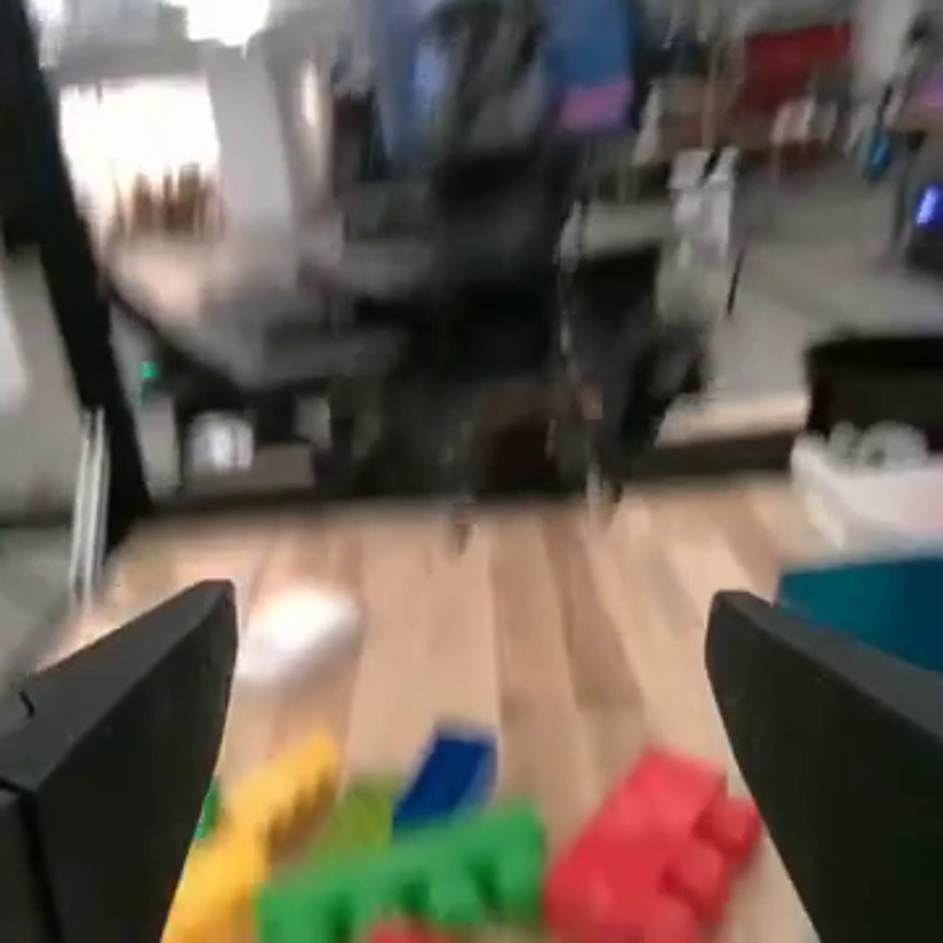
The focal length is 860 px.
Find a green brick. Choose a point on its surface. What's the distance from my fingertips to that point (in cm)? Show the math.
Where the fingertips would meet: pixel (478, 621), depth ≈ 10.9 cm
Green brick: pixel (454, 878), depth ≈ 35.2 cm
Ahead = object depth - fingertip depth = 35.2 - 10.9 = 24.3 cm
Right of the fingertips ≈ 1.4 cm
Down from the fingertips ≈ 14.8 cm
Straight-line distance = √(ahead² + right² + down²) = √(24.3² + 1.4² + 14.8²) = 28.5 cm
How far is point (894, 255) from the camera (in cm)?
487.9
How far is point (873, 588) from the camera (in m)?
0.466
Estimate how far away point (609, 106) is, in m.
0.901
